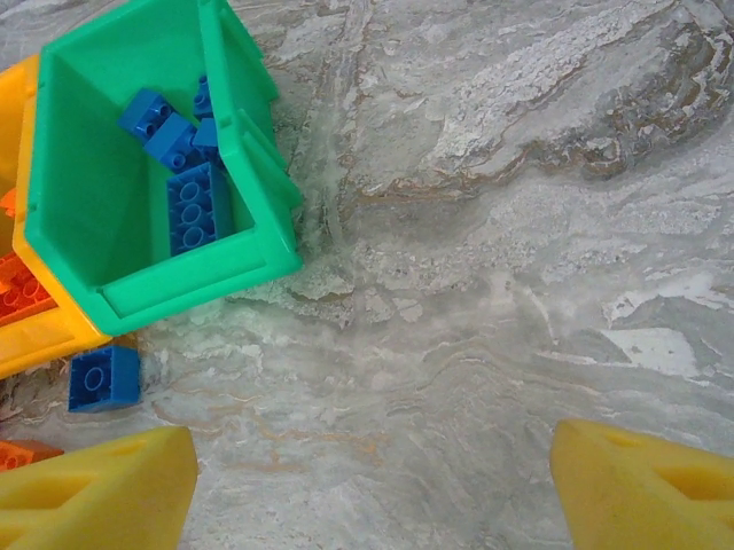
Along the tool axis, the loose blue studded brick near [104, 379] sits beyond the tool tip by 0.132 m.
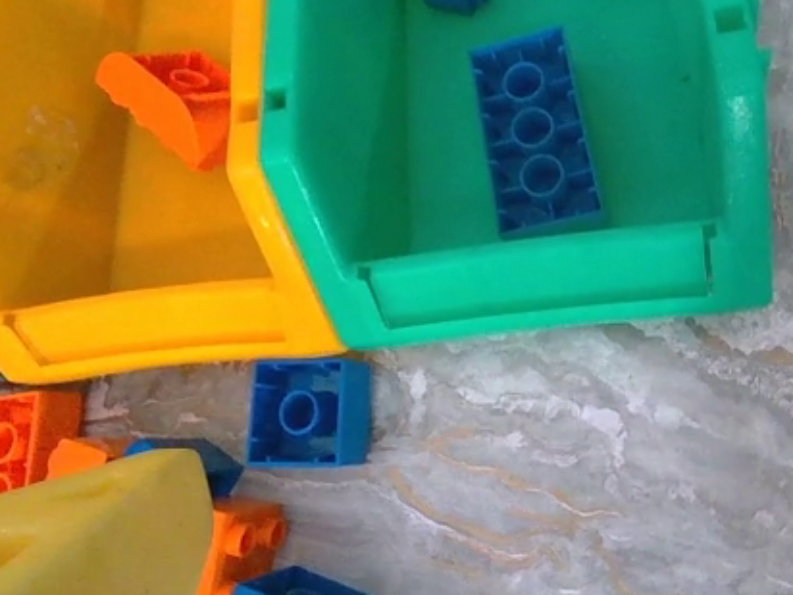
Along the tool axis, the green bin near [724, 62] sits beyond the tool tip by 0.091 m.
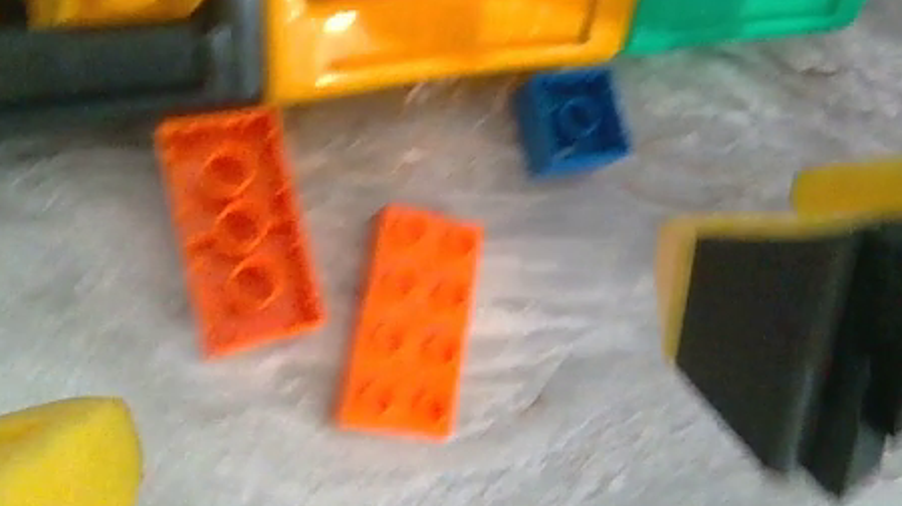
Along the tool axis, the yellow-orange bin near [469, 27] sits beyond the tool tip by 0.162 m.
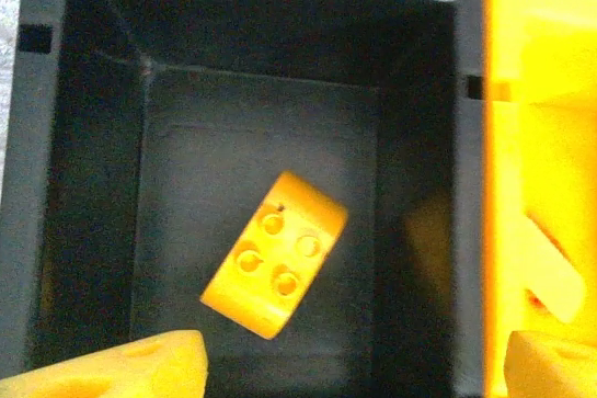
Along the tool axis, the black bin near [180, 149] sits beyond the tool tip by 0.099 m.
